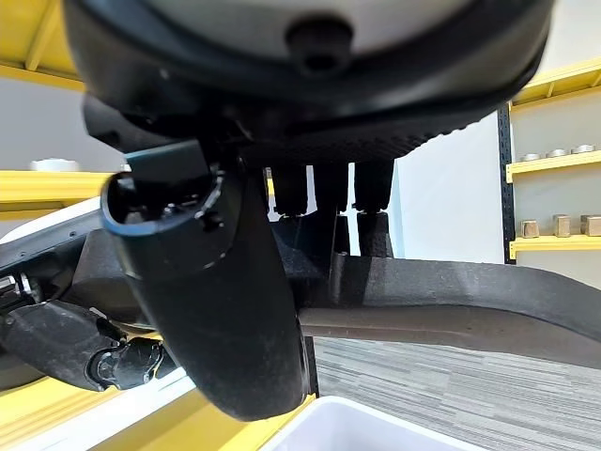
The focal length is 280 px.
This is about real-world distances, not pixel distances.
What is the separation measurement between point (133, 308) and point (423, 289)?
156mm

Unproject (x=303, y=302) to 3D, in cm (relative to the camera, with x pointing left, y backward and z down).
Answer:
(-0.1, -8.1, 2.0)

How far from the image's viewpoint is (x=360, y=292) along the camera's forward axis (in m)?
0.083

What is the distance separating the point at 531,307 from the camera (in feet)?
0.259

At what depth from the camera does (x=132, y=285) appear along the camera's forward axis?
6.0cm

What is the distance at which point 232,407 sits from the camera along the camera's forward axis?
7.1 cm

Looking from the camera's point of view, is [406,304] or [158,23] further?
[406,304]

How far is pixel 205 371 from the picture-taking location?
6.7 cm

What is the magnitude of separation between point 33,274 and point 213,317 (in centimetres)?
18.7

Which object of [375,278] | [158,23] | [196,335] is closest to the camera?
[158,23]

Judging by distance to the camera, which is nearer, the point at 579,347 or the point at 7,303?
the point at 579,347

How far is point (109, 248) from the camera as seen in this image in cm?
15.6

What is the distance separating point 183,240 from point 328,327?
53mm

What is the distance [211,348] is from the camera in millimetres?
64

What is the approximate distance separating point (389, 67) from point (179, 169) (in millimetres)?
43

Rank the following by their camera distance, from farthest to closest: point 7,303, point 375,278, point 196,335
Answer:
point 7,303 → point 375,278 → point 196,335

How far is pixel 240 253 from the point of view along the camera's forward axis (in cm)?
6.0

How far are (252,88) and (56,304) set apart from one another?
0.205 metres

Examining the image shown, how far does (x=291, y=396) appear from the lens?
8.2 centimetres

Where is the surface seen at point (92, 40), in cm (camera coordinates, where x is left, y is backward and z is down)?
(3.3, -4.4, -3.0)

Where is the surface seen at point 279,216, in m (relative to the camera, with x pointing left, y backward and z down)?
(0.008, -0.110, -0.007)

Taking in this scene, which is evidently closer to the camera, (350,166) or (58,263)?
(350,166)
